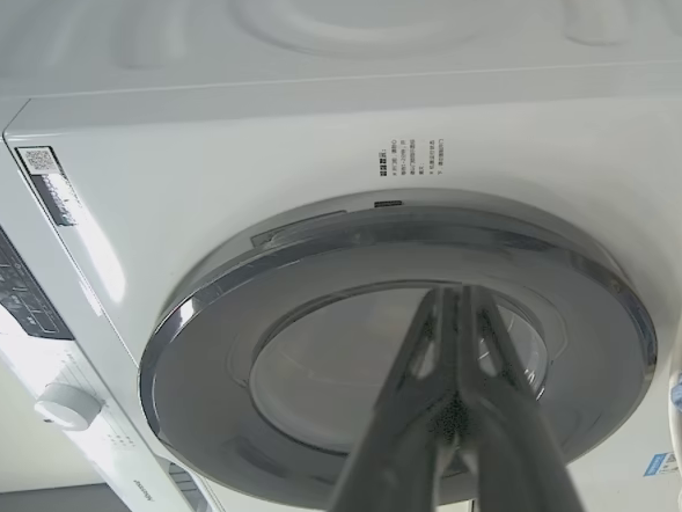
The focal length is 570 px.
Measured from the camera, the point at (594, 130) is 386 mm away.
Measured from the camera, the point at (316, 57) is 448 mm away.
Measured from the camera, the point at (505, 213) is 414 mm away.
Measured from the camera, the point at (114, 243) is 473 mm away.
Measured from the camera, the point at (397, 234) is 414 mm away.
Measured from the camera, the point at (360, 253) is 432 mm away.
